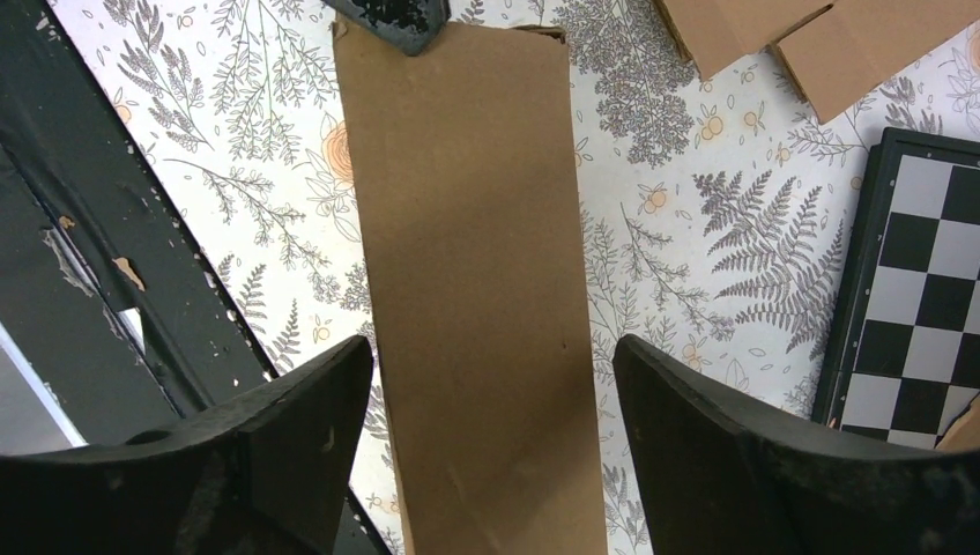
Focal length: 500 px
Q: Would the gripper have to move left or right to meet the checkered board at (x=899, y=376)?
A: right
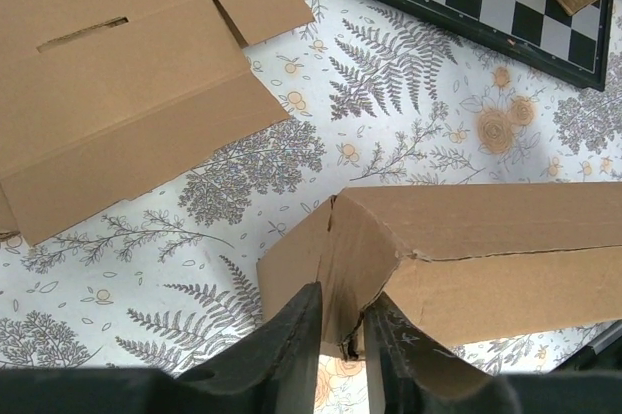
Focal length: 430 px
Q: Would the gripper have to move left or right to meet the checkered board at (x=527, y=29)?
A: right
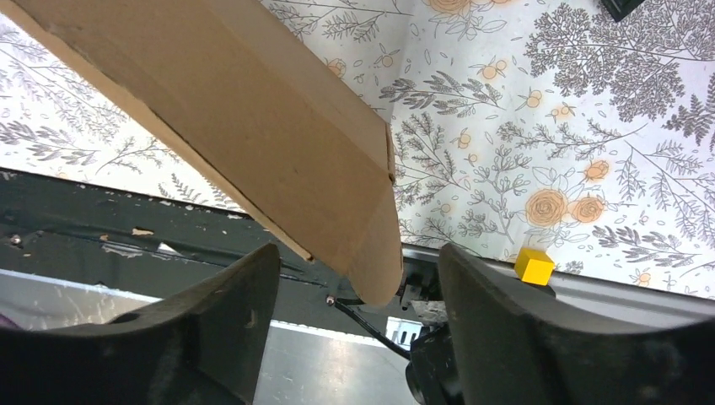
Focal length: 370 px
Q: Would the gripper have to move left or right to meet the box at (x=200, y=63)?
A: left
